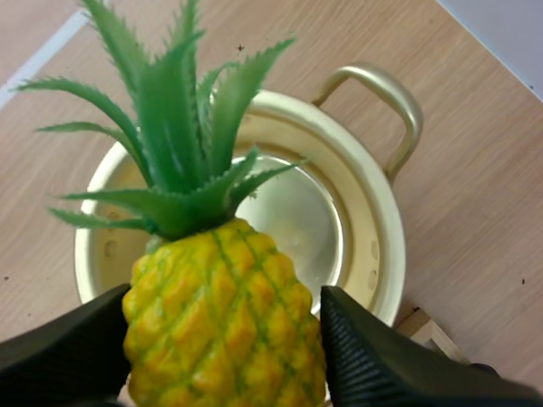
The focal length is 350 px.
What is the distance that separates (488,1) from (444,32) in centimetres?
3.2

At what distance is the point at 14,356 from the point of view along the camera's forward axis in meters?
0.067

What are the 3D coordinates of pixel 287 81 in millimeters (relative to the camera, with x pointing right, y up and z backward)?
(11, 86, -246)

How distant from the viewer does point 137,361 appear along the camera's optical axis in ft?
0.293

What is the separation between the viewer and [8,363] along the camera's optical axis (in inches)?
2.52

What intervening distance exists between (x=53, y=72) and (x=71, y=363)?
0.864 ft

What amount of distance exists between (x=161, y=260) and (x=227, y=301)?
2.3 cm

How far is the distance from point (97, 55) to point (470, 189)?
284 millimetres

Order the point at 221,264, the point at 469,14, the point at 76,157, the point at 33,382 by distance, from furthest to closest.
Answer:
the point at 76,157 > the point at 469,14 > the point at 221,264 > the point at 33,382

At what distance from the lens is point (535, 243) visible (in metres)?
0.223

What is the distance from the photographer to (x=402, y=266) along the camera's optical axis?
16.0cm

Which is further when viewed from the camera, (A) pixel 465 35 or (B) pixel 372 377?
(A) pixel 465 35

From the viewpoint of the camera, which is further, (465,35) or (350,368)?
(465,35)

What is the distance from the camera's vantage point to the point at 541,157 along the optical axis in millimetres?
224

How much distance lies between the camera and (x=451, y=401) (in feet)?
0.172

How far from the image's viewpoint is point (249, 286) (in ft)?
0.296

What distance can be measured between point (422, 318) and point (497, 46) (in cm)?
18.2

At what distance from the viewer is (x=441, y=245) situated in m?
0.229

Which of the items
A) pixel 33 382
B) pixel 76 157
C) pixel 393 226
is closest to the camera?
pixel 33 382

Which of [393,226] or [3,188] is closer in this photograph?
[393,226]

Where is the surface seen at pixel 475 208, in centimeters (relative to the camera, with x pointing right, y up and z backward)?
(13.3, -0.3, -22.8)

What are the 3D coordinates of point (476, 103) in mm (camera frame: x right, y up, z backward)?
(135, 66, -230)

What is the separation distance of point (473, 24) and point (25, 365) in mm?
285
